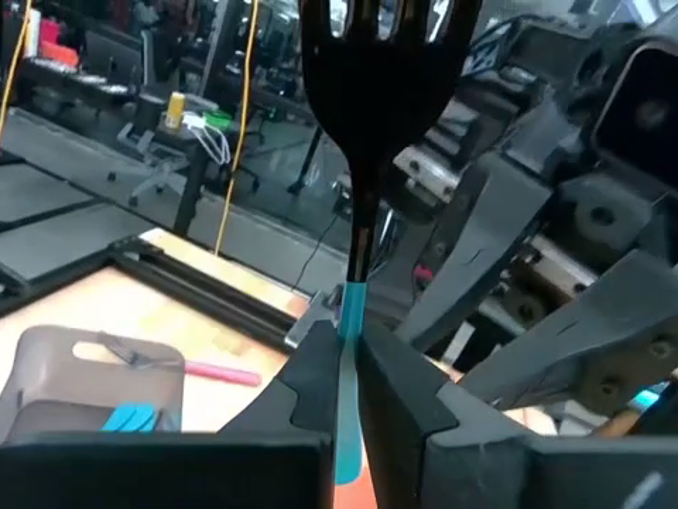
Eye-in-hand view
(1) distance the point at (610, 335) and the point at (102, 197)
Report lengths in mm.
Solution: 3135 mm
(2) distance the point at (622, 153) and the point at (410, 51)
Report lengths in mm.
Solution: 114 mm
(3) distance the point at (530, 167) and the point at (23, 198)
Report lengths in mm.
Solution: 2906 mm
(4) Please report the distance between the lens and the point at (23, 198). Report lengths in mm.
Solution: 2405 mm
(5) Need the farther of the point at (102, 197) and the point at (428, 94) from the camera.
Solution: the point at (102, 197)
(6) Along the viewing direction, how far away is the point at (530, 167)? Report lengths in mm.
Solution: 167 mm
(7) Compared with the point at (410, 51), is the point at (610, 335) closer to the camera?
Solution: no
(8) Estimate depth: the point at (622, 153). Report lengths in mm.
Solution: 163 mm
